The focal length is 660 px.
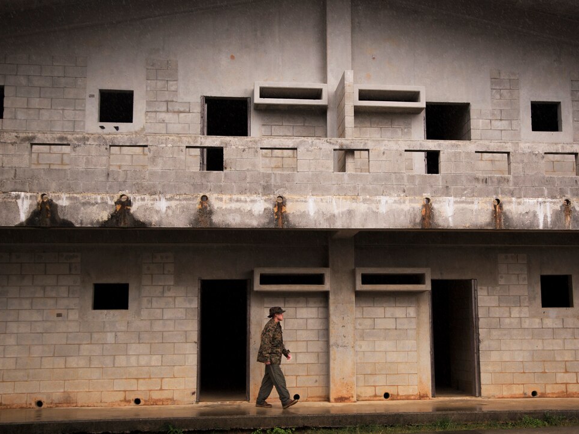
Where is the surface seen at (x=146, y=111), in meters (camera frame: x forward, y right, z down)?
(12.16, -2.62, -1.94)

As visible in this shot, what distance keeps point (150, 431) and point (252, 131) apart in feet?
18.3

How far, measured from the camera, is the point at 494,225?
33.7 ft

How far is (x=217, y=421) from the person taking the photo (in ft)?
31.9

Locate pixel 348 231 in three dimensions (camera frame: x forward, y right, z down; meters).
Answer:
(10.90, 0.98, 0.25)

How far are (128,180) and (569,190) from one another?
23.1 ft

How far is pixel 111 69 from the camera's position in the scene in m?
12.2

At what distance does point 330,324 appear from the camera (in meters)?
11.6

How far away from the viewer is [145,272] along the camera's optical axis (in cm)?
1173

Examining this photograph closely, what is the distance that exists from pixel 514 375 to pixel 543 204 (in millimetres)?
3465

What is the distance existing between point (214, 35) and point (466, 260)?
6.39 metres

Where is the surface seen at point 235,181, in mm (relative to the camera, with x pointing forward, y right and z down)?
(10386, -847, -556)

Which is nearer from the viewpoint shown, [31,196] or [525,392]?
[31,196]

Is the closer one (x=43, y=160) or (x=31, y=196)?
(x=31, y=196)

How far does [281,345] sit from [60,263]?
13.8ft

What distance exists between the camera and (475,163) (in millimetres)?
10840

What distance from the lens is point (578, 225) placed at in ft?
33.9

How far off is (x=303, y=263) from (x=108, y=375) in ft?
12.8

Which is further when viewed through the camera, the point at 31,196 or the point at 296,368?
the point at 296,368

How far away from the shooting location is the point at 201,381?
49.1ft

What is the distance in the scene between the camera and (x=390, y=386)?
11.7 m
